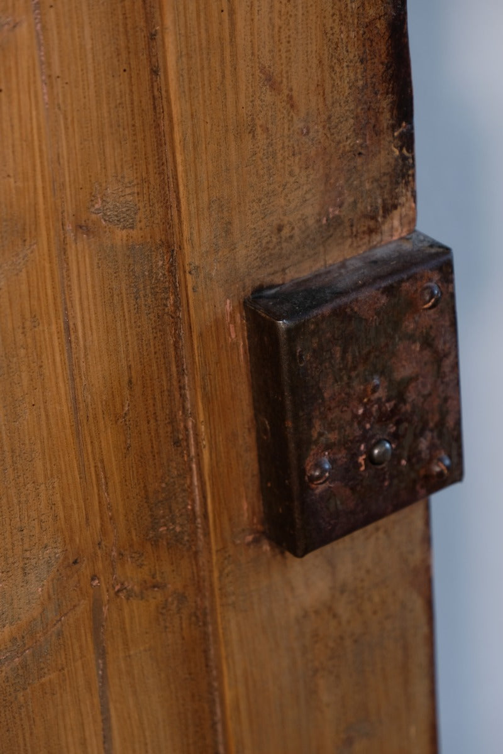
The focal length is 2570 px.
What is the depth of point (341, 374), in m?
1.098
